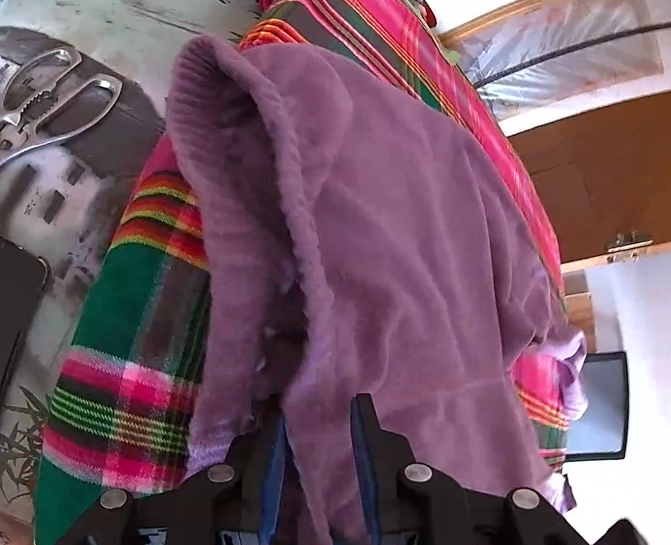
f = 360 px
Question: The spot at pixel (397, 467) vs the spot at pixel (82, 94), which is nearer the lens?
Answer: the spot at pixel (397, 467)

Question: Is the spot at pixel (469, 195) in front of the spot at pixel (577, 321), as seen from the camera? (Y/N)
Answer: Y

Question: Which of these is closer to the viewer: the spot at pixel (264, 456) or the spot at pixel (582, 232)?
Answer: the spot at pixel (264, 456)

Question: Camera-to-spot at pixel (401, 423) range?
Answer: 15.5 cm

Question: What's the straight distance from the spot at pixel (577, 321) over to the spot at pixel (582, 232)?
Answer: 45.4 cm

